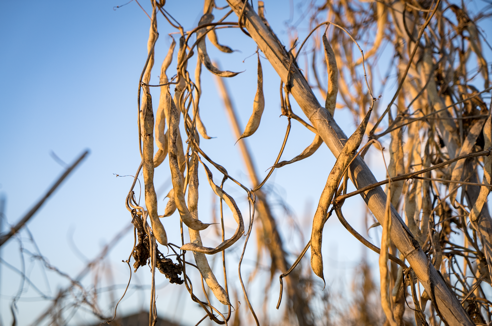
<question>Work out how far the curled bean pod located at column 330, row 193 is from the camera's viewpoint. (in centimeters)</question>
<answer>35.4</answer>
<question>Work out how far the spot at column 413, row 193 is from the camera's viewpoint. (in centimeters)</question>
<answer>50.2</answer>
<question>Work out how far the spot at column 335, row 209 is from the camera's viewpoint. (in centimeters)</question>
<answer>35.8</answer>
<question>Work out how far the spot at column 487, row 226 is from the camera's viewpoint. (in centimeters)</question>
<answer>45.2</answer>
